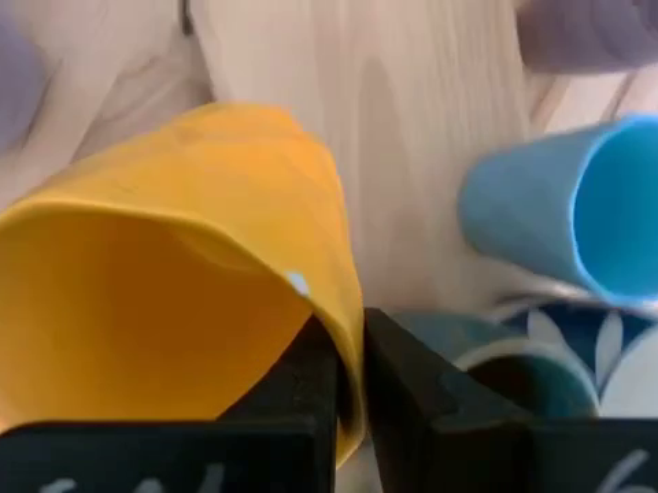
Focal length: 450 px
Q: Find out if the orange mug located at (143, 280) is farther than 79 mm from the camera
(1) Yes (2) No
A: 1
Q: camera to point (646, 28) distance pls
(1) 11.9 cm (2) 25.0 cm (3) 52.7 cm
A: 2
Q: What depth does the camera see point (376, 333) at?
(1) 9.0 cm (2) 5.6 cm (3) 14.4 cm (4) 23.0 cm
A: 1
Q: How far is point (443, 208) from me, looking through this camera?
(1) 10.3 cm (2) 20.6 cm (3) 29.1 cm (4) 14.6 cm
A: 3
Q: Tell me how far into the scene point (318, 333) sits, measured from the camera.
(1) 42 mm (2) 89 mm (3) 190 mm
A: 2
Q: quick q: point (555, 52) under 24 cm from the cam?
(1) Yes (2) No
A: 2
